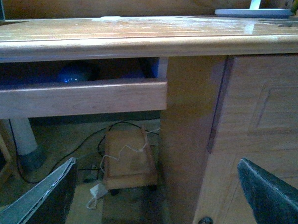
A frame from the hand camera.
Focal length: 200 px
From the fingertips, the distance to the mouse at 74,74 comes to 24.8cm.
